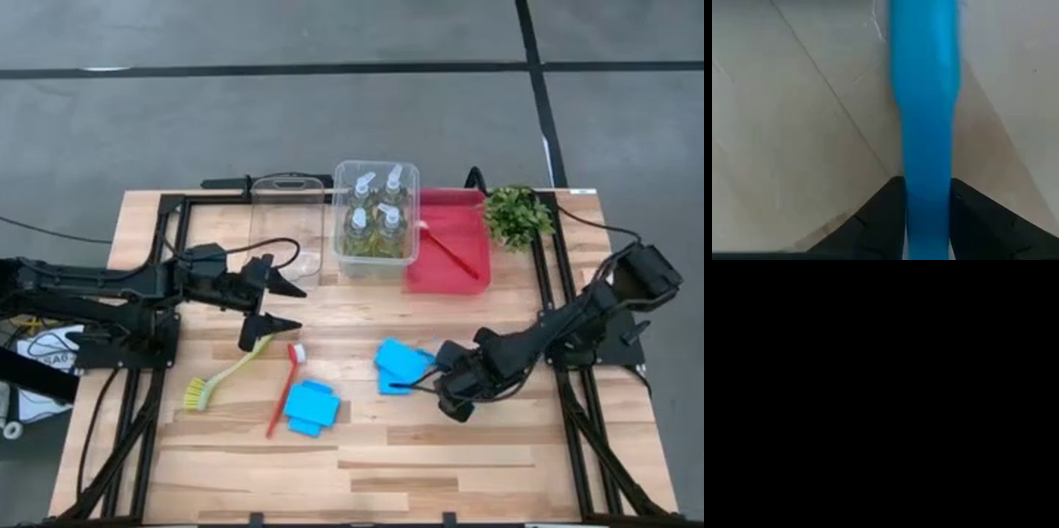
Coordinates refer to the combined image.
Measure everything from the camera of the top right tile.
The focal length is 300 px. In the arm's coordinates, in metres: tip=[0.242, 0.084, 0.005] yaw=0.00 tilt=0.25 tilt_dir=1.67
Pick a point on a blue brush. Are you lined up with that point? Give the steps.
Blue brush: pixel (924, 109)
Where the gripper would land: (924, 188)
Gap right in the image ≈ -0.001 m
Gap up in the image ≈ 0.029 m
Image right, in the arm's axes = (cos(yaw), sin(yaw)) = (cos(0.00), sin(0.00)) = (1.000, 0.000)
Image up, in the arm's axes = (-sin(yaw), cos(yaw)) = (0.000, 1.000)
Move = gap right × image right + gap up × image up = -0.001 × (1.000, 0.000) + 0.029 × (0.000, 1.000) = (-0.001, 0.029) m
Goal = tip + move = (0.242, 0.084) + (-0.001, 0.029) = (0.241, 0.113) m
Length of the move = √((-0.001)² + 0.029²) = 0.029 m
Lined up (within 0.02 m)? 0.029 ≥ 0.02, so no
